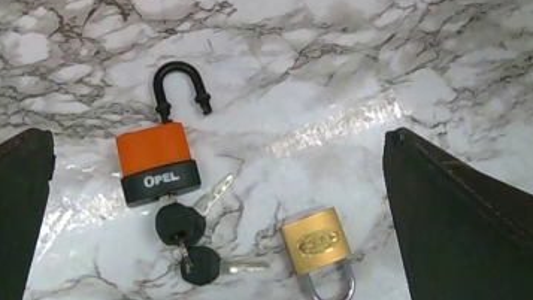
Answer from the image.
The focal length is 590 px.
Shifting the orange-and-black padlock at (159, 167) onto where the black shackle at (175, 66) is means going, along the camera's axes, 0.5 cm to the right, 6.0 cm up and 3.9 cm forward.
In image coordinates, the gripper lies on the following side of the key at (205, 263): right.
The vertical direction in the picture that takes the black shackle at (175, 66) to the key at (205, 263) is down.
